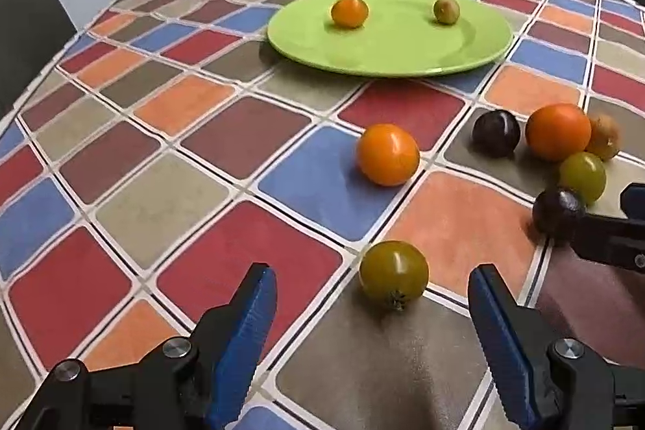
With only the camera's flash lighting them and equally reflective surfaces, which should I tell someone will look brighter, the small brownish fruit seen at column 446, row 10 or the green tomato seen at column 393, row 274? Answer: the green tomato
After the wrist spins the camera 360 degrees about its viewing axis, where does the small brownish fruit seen at column 446, row 10 appear, right or left? Answer: right
At a constant speed, which of the green tomato seen at column 393, row 274 or the small brownish fruit seen at column 446, row 10 would the camera reach later if heading straight for it? Answer: the small brownish fruit
